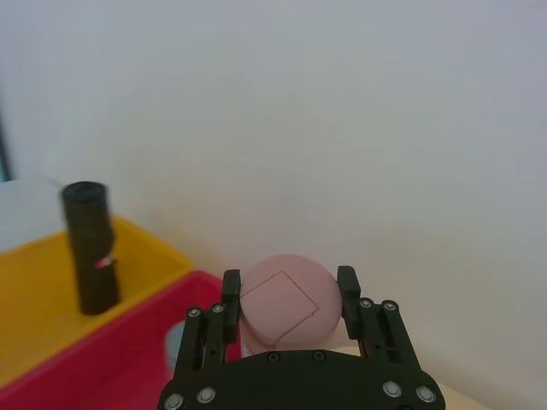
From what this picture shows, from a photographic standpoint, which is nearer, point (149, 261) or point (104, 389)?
point (104, 389)

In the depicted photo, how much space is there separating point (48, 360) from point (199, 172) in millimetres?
225

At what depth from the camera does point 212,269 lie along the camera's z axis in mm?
433

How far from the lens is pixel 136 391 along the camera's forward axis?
0.997 feet

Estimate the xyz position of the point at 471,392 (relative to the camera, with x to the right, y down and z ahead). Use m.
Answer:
(0.158, 0.148, 0.263)

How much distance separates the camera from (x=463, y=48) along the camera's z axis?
0.188 meters

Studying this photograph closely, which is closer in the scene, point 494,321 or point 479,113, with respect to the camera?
point 479,113

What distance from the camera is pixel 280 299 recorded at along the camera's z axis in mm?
156

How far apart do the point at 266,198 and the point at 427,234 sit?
0.156 metres

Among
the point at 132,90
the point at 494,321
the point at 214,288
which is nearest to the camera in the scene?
the point at 494,321

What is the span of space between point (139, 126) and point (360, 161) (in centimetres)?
30.2

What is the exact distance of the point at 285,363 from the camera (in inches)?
4.42

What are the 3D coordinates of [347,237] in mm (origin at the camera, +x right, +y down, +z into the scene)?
(65, 27, 288)

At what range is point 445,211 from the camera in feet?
0.740

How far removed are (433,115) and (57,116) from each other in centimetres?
57.0

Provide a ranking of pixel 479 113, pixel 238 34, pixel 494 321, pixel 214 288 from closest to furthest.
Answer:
pixel 479 113 < pixel 494 321 < pixel 238 34 < pixel 214 288

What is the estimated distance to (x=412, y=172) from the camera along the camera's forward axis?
0.232 metres

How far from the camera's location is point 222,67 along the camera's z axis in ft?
1.034

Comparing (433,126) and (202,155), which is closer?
(433,126)

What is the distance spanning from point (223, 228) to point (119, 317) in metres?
0.145

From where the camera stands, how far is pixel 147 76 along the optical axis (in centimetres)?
39.0

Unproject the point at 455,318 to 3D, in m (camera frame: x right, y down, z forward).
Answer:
(0.136, 0.084, 0.248)

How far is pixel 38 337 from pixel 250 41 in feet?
1.226
